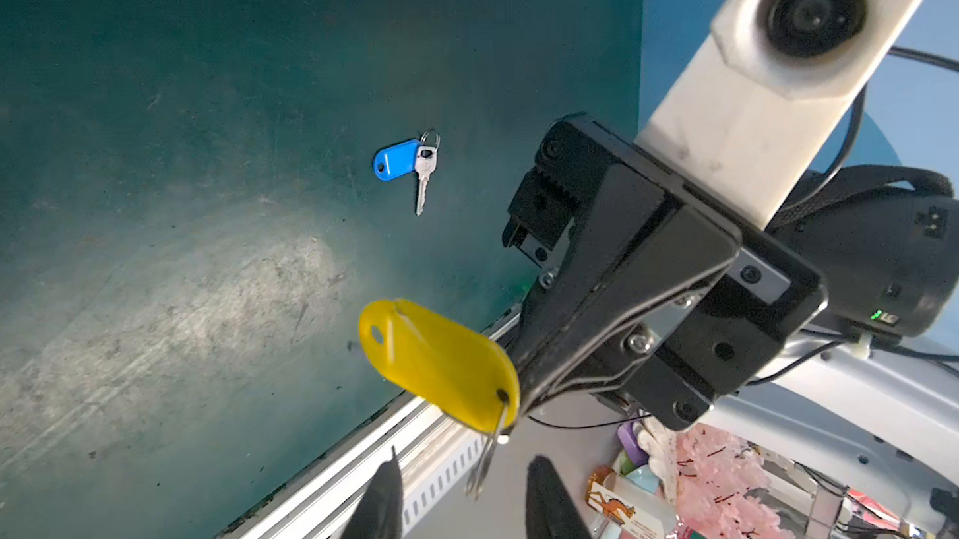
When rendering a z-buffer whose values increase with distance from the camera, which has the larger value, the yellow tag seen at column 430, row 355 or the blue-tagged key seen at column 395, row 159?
The blue-tagged key

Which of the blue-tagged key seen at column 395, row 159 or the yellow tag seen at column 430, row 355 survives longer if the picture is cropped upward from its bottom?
The blue-tagged key

